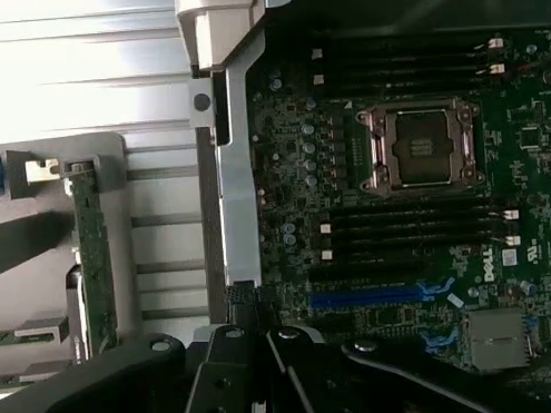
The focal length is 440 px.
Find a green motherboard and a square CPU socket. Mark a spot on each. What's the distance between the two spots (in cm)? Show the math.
Green motherboard: at (417, 160), depth ≈ 35.3 cm
Square CPU socket: at (422, 139), depth ≈ 35.3 cm
Gap in the image plane ≈ 1.8 cm
Depth gap = 35.3 − 35.3 = 0.0 cm
Straight-line distance = √(gap in the image plane² + depth gap²) = √(1.8² + 0.0²) = 1.8 cm
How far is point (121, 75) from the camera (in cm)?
37.2
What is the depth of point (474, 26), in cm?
34.9
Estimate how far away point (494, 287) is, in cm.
35.5
